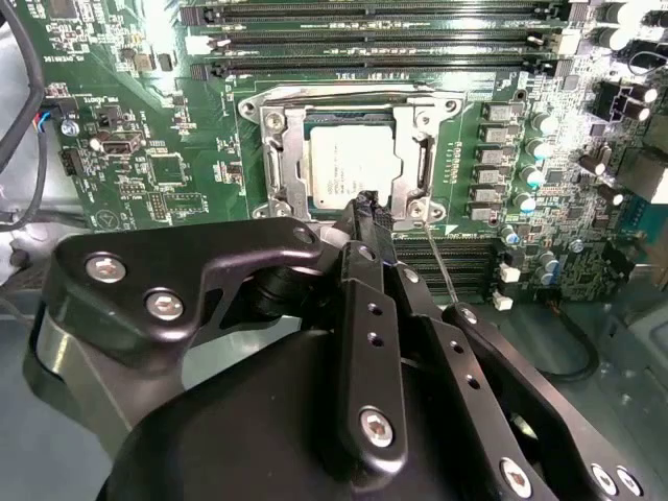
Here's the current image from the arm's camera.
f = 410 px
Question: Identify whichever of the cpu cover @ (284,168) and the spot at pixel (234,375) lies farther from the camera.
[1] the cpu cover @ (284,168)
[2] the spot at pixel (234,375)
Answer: [1]

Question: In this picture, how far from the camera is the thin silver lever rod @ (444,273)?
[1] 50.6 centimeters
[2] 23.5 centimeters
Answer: [2]

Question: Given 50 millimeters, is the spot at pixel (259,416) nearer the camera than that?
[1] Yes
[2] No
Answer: [2]

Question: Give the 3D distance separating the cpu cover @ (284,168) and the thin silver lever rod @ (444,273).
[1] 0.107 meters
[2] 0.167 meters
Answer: [1]

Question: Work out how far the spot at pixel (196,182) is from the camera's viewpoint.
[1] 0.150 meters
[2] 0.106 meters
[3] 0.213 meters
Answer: [3]

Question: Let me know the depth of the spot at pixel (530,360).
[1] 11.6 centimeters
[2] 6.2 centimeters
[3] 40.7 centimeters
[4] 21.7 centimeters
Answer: [4]

